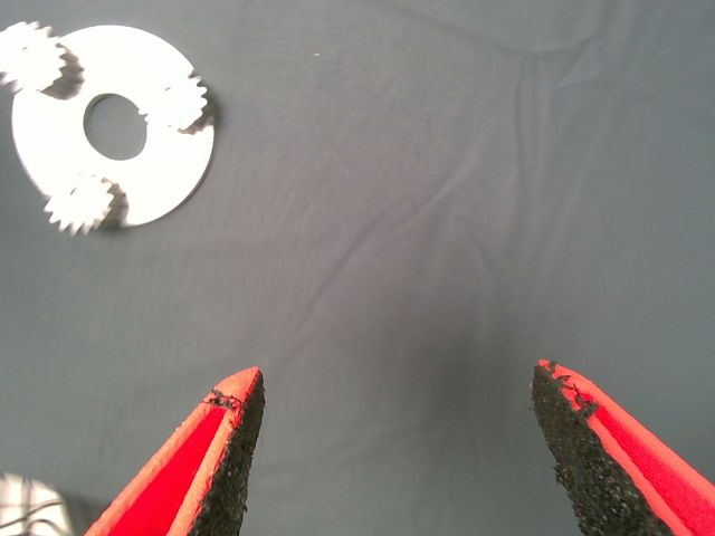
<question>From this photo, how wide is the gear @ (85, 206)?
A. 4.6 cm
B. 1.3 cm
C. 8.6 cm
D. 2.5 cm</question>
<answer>A</answer>
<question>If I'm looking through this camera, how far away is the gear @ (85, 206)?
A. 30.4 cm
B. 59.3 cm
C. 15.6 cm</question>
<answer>A</answer>
